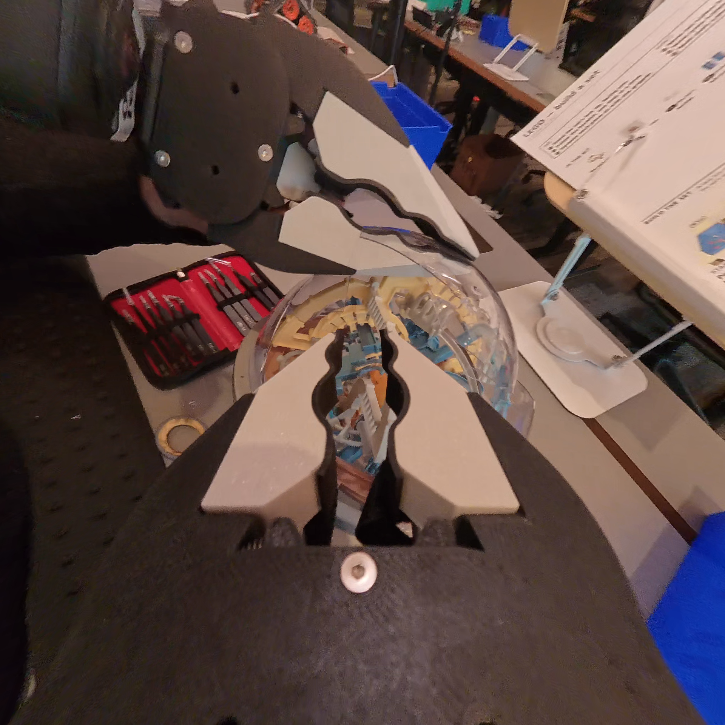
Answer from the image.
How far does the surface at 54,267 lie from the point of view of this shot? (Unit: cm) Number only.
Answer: 36.7
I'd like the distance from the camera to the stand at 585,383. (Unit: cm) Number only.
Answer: 42.2
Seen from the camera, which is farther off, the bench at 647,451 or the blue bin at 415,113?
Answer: blue bin
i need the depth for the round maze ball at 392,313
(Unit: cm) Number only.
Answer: 18.4
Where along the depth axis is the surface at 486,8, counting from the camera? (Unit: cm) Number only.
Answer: 399.3
